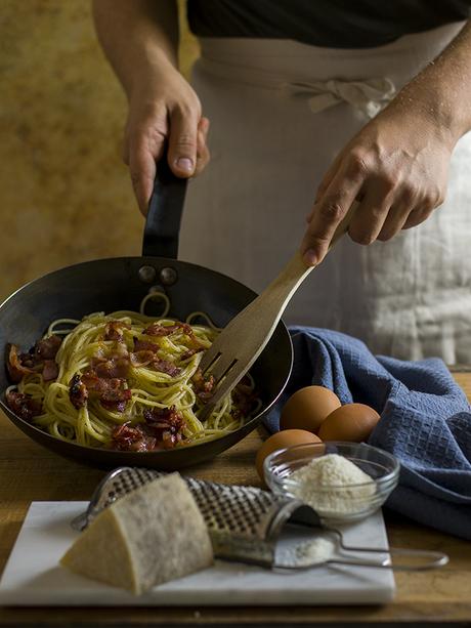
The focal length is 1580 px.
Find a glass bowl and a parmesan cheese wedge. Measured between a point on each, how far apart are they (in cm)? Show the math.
Glass bowl: pixel (333, 492), depth ≈ 128.7 cm
Parmesan cheese wedge: pixel (144, 538), depth ≈ 119.8 cm
Difference across the image ≈ 15.0 cm
Depth difference = 128.7 - 119.8 = 8.9 cm
Distance = √(difference across the image² + depth difference²) = √(15.0² + 8.9²) = 17.4 cm
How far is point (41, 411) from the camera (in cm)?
149.3
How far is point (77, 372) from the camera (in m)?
1.502
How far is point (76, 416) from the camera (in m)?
1.471
